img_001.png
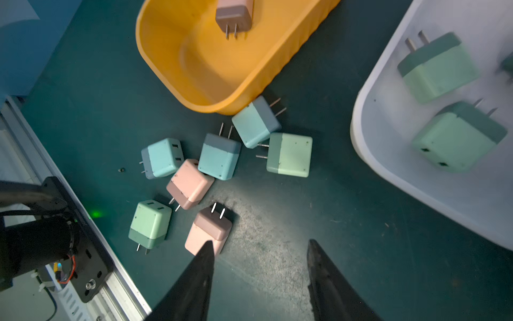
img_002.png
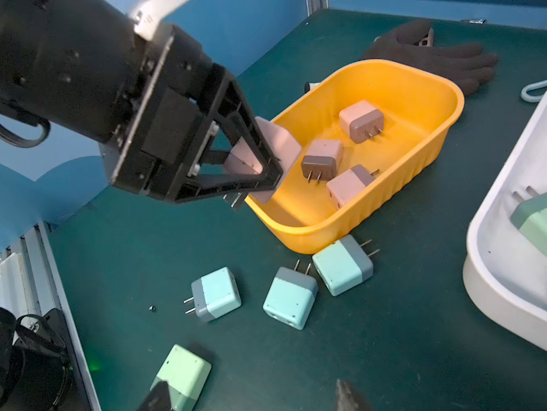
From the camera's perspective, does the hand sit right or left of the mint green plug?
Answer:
right
